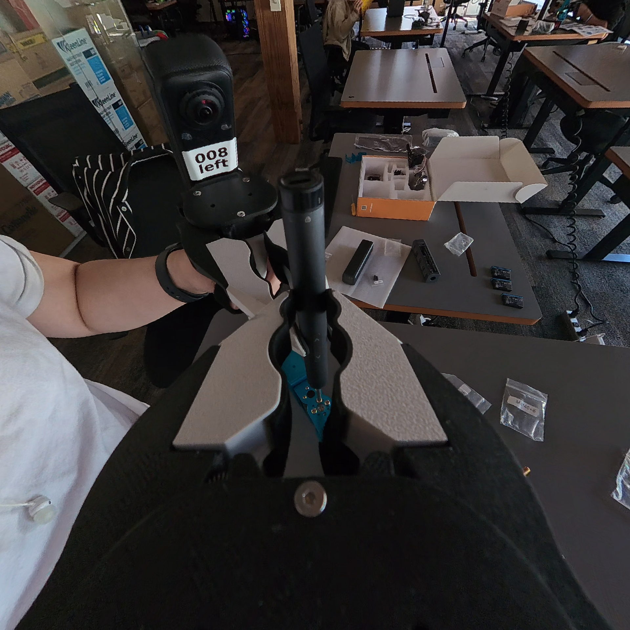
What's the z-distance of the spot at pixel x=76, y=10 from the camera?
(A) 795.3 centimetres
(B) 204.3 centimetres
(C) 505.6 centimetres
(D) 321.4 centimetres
B
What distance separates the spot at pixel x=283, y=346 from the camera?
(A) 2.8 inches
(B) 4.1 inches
B
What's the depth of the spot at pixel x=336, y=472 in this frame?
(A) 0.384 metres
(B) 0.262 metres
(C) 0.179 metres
B
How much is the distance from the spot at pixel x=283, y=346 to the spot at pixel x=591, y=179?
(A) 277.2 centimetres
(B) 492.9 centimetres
A
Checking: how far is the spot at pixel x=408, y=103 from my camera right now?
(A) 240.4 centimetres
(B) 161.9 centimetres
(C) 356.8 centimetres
B
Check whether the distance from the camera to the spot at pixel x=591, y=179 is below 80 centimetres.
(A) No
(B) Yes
A
